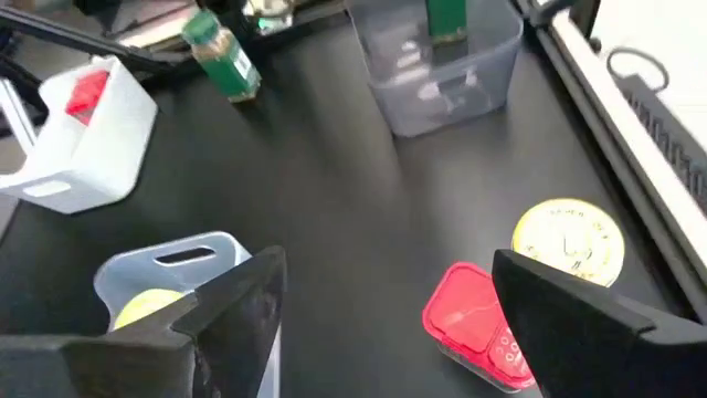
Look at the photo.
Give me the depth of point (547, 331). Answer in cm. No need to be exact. 8
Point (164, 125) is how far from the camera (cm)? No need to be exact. 51
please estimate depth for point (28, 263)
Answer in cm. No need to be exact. 45
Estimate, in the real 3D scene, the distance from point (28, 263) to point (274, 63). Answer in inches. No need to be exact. 16
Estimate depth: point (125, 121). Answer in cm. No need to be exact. 47
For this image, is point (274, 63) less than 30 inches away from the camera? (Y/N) Y
